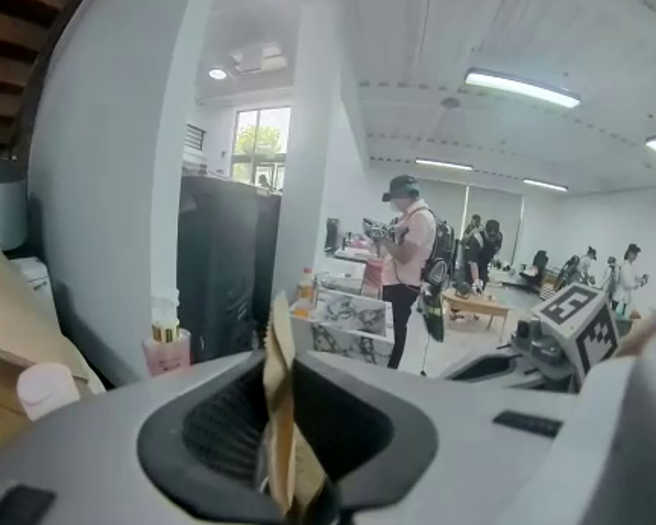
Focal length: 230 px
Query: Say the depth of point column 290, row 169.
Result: around 125 centimetres
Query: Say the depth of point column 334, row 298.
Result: around 135 centimetres
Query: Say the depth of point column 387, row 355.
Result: around 88 centimetres
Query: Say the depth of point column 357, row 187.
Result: around 556 centimetres
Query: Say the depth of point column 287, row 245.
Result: around 134 centimetres
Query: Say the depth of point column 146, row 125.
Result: around 42 centimetres
